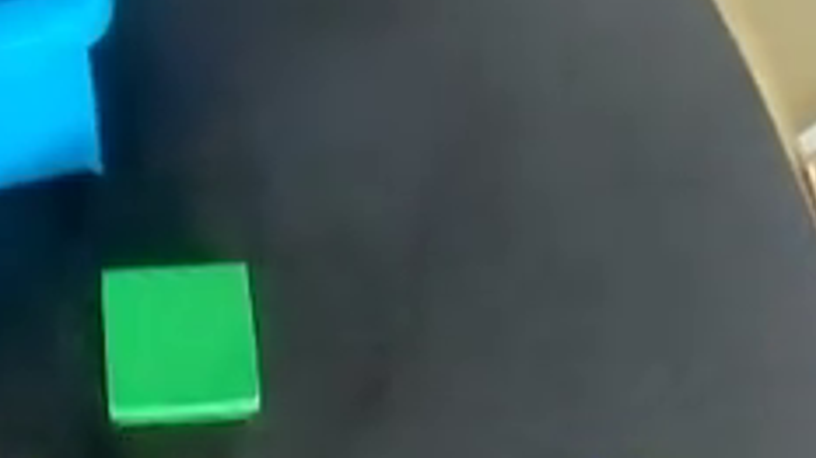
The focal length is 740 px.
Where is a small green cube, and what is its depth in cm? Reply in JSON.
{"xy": [173, 323], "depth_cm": 14.2}
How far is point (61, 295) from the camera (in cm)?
16.4
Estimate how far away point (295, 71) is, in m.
0.197
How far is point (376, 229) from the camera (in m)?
0.184
